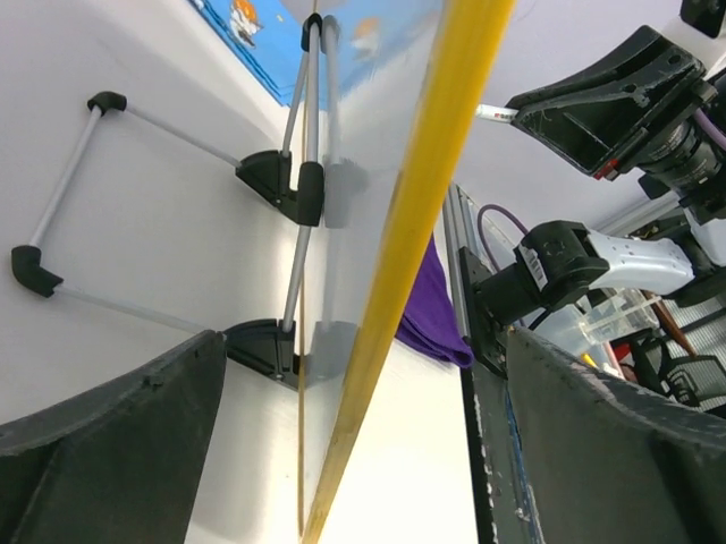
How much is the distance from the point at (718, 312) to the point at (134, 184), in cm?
About 463.6 cm.
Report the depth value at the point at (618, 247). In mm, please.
Looks like 566 mm.
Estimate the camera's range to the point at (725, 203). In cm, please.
It's roughly 44.0 cm from the lens.
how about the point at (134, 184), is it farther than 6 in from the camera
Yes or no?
yes
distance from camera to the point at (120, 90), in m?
Depth: 0.327 m.
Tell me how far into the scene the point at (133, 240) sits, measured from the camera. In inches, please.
Around 10.7 in.
